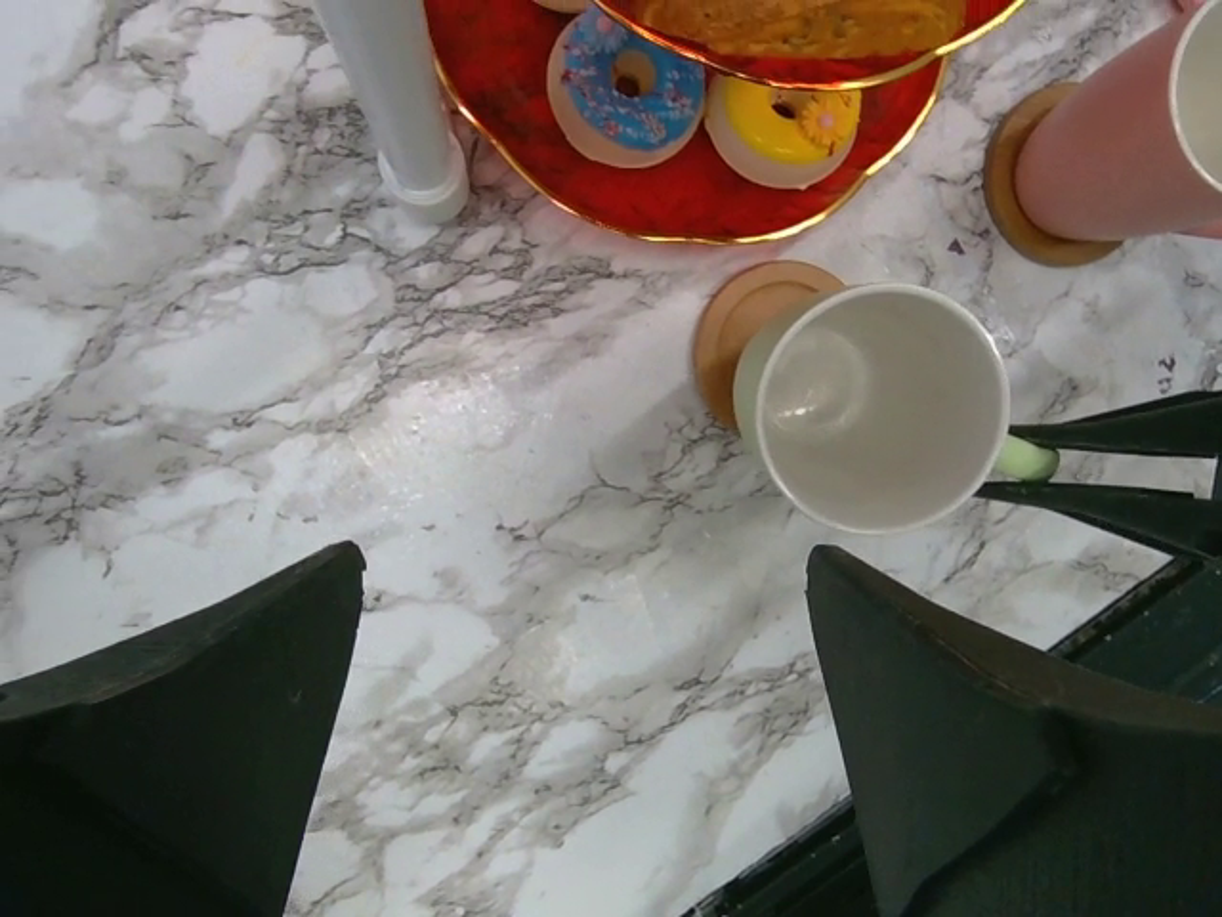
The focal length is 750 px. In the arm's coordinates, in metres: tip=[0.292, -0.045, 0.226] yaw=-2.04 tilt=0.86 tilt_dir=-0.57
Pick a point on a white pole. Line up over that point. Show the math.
White pole: pixel (379, 37)
Going straight down, the gripper lands at: (552, 498)
Gap right in the picture ≈ -0.046 m
Gap up in the picture ≈ 0.119 m
Picture right, in the arm's axes = (cos(yaw), sin(yaw)) = (cos(-2.04), sin(-2.04)) = (-0.452, -0.892)
Picture up, in the arm's axes = (-sin(yaw), cos(yaw)) = (0.892, -0.452)
Move = gap right × picture right + gap up × picture up = -0.046 × (-0.452, -0.892) + 0.119 × (0.892, -0.452) = (0.127, -0.013) m
New position = tip + move = (0.292, -0.045) + (0.127, -0.013) = (0.419, -0.058) m
Distance to move = √(0.127² + (-0.013)²) = 0.128 m
Already lined up (within 0.02 m)? 0.128 ≥ 0.02, so no
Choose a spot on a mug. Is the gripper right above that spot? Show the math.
Mug: pixel (871, 392)
Going straight down, the gripper lands at: (552, 498)
Gap right in the picture ≈ 0.131 m
Gap up in the picture ≈ 0.047 m
Picture right, in the arm's axes = (cos(yaw), sin(yaw)) = (cos(-2.04), sin(-2.04)) = (-0.452, -0.892)
Picture up, in the arm's axes = (-sin(yaw), cos(yaw)) = (0.892, -0.452)
Move = gap right × picture right + gap up × picture up = 0.131 × (-0.452, -0.892) + 0.047 × (0.892, -0.452) = (-0.017, -0.138) m
New position = tip + move = (0.292, -0.045) + (-0.017, -0.138) = (0.275, -0.183) m
Distance to move = √((-0.017)² + (-0.138)²) = 0.139 m
Lined up (within 0.02 m)? 0.139 ≥ 0.02, so no
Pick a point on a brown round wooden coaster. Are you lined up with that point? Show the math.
Brown round wooden coaster: pixel (757, 295)
Going straight down, the gripper lands at: (552, 498)
Gap right in the picture ≈ 0.097 m
Gap up in the picture ≈ 0.098 m
Picture right, in the arm's axes = (cos(yaw), sin(yaw)) = (cos(-2.04), sin(-2.04)) = (-0.452, -0.892)
Picture up, in the arm's axes = (-sin(yaw), cos(yaw)) = (0.892, -0.452)
Move = gap right × picture right + gap up × picture up = 0.097 × (-0.452, -0.892) + 0.098 × (0.892, -0.452) = (0.044, -0.131) m
New position = tip + move = (0.292, -0.045) + (0.044, -0.131) = (0.336, -0.176) m
Distance to move = √(0.044² + (-0.131)²) = 0.138 m
Lined up (within 0.02 m)? 0.138 ≥ 0.02, so no
